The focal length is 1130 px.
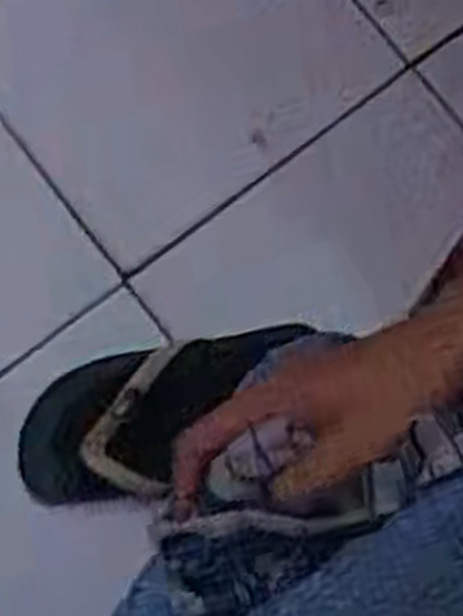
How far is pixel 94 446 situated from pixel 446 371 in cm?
39.9

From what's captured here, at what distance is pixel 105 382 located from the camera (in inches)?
34.06

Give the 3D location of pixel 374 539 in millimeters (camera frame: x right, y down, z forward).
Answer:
(61, 98, 480)

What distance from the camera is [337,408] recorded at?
0.512m

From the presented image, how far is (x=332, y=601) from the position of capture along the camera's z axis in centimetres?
47.8

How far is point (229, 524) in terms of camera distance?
1.684 feet

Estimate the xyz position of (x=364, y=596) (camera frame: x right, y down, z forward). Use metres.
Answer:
(0.056, 0.122, 0.477)

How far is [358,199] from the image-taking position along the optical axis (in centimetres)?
97.4

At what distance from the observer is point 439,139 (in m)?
0.964

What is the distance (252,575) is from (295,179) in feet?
1.642

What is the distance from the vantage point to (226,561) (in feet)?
1.686

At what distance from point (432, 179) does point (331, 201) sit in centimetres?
9.2

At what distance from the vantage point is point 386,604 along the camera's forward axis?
1.561 feet

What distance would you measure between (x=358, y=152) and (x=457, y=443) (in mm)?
515

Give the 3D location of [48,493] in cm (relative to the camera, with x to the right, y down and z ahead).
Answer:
(-13.8, 14.1, 86.5)

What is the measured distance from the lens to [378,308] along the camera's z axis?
1009 mm
